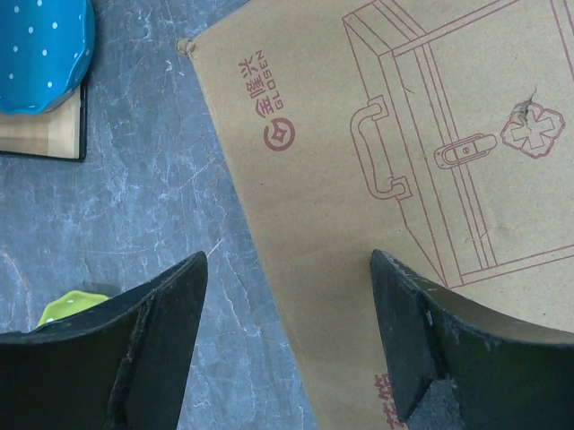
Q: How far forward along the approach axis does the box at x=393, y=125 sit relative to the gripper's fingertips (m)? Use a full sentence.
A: The remaining forward travel before the fingers are even with the box at x=393, y=125 is 0.043 m.
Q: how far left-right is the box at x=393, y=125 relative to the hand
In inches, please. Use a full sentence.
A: Relative to the jaws, the side-to-side position of the box at x=393, y=125 is 1.7 in right.
